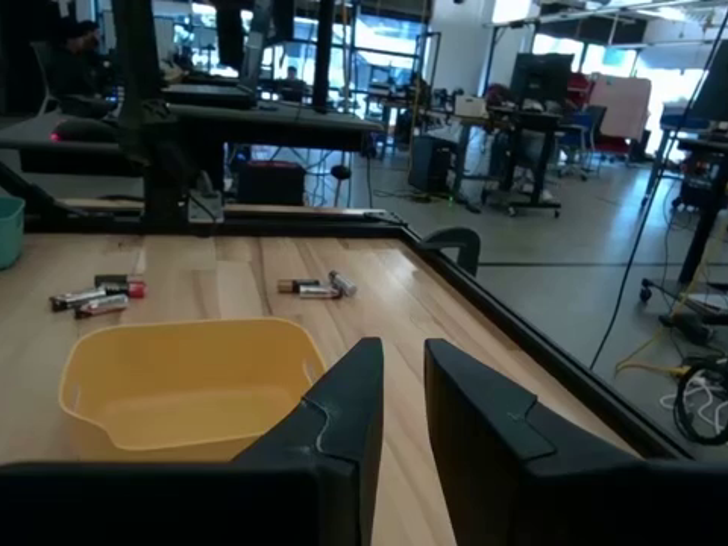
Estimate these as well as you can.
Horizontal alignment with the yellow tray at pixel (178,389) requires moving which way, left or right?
Left
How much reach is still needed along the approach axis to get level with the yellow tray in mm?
Approx. 220 millimetres
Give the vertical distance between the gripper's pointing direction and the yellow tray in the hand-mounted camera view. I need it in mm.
153 millimetres down
